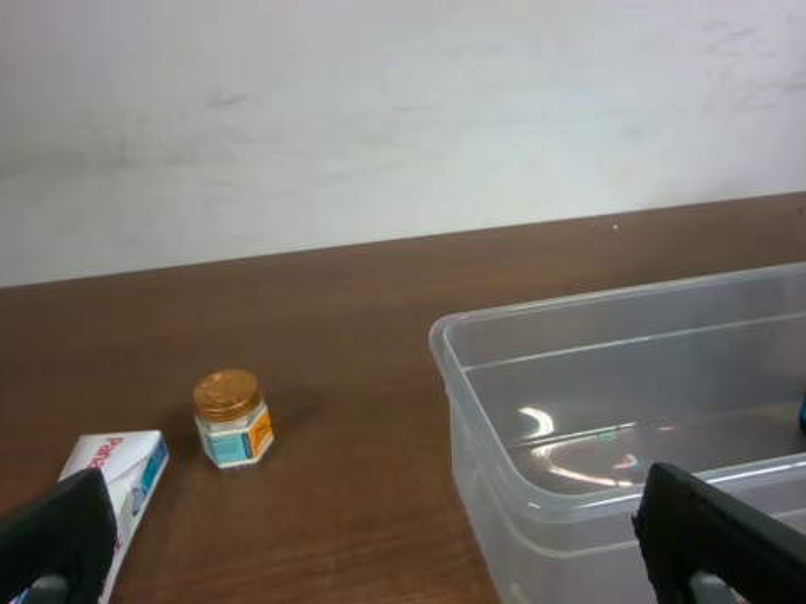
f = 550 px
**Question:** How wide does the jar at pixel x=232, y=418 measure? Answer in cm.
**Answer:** Roughly 4.1 cm

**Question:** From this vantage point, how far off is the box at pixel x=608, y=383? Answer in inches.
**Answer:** Roughly 12.7 in

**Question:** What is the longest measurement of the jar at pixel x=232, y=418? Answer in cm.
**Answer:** Roughly 5.9 cm

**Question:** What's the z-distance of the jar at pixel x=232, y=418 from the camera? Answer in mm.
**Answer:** Roughly 318 mm

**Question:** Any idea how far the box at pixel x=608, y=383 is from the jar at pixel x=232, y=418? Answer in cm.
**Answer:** Roughly 22.3 cm

